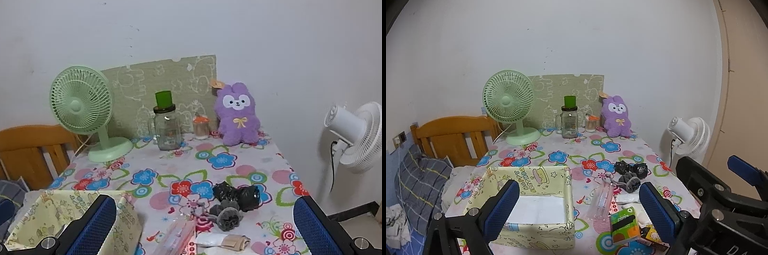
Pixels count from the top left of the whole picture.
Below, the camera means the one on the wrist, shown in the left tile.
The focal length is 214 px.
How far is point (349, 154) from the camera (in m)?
0.68
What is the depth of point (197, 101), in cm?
78.8
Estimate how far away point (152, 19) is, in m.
0.66
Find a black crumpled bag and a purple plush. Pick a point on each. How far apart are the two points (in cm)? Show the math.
Black crumpled bag: at (236, 193), depth ~ 42.1 cm
Purple plush: at (238, 113), depth ~ 67.9 cm
Difference across the image ~ 19.2 cm
Depth difference = 67.9 - 42.1 = 25.8 cm
Straight-line distance = sqrt(difference across the image**2 + depth difference**2) = sqrt(19.2**2 + 25.8**2) = 32.2 cm
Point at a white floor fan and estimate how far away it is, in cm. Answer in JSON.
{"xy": [362, 137], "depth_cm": 62.6}
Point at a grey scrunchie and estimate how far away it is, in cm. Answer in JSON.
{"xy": [227, 214], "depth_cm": 35.1}
